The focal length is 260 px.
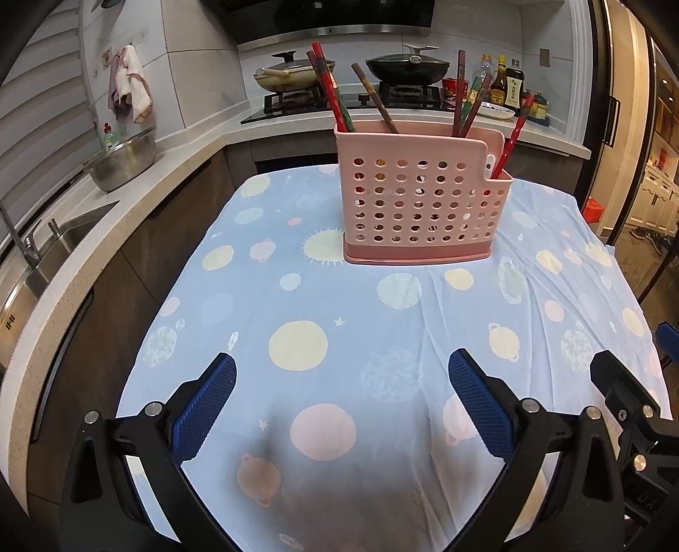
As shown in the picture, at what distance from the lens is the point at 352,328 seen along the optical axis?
0.23m

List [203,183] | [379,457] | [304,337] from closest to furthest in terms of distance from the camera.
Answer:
[379,457]
[304,337]
[203,183]

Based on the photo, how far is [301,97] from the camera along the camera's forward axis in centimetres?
83.6

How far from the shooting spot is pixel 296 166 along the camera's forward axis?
77.6cm

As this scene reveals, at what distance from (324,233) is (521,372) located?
0.28m

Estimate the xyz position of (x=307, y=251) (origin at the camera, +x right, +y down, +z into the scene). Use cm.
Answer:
(-4.0, -3.0, 31.5)

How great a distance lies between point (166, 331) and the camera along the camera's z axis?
241 millimetres

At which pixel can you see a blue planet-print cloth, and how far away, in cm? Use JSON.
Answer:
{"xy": [339, 339], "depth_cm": 22.8}

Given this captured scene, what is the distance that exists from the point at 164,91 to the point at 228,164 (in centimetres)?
38.1

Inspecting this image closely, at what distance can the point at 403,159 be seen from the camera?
0.672 ft

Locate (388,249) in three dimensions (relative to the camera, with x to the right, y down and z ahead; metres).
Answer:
(0.053, -0.028, 0.280)

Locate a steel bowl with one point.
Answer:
(123, 161)

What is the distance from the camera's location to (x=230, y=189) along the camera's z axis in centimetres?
80.0

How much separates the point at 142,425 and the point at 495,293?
11.91 inches

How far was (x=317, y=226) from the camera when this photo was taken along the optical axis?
13.79 inches

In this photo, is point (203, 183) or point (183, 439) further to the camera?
point (203, 183)

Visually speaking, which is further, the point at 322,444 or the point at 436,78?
the point at 436,78

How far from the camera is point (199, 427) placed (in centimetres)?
7.1

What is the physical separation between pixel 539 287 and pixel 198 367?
0.38 meters

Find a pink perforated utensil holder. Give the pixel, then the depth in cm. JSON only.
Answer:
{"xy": [420, 199], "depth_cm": 23.3}

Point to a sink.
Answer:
[42,254]
